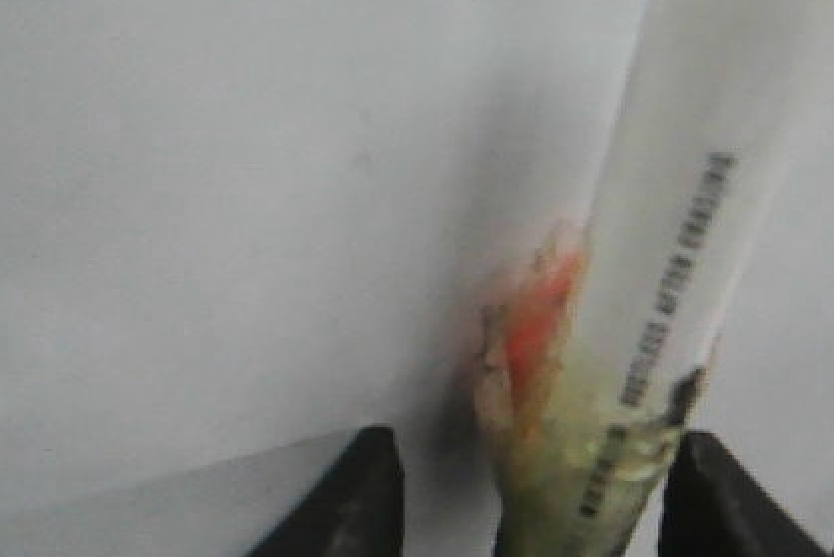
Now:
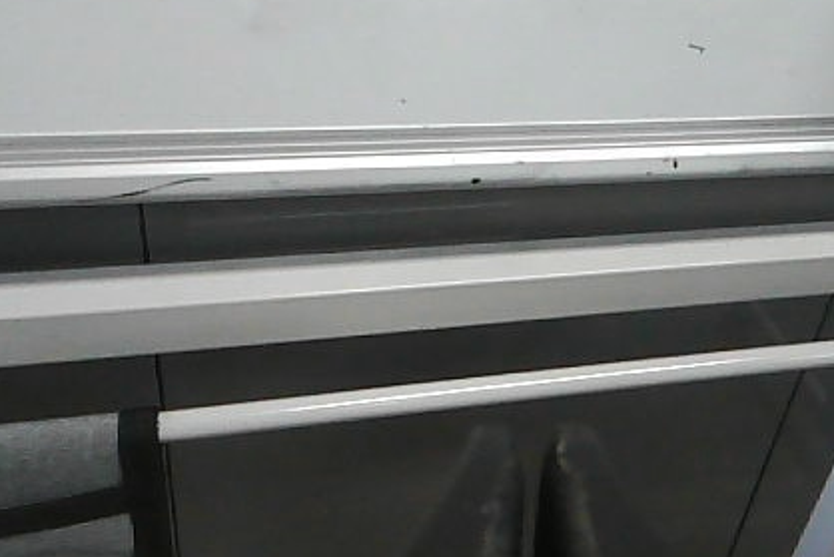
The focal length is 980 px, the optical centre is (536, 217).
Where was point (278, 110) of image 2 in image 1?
out of view
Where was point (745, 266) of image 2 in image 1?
out of view
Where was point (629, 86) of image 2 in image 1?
out of view
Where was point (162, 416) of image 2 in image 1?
out of view
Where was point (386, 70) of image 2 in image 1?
out of view
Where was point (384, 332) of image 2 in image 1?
out of view
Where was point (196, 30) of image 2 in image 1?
out of view
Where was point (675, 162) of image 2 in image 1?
out of view
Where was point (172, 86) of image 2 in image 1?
out of view
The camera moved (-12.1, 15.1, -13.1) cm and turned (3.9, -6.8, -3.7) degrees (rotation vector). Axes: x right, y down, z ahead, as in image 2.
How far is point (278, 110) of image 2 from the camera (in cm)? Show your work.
Match in image 1: out of view, so can't triangulate
Depth: about 26.0 cm
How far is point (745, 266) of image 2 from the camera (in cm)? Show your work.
Match in image 1: out of view, so can't triangulate
Depth: about 33.9 cm
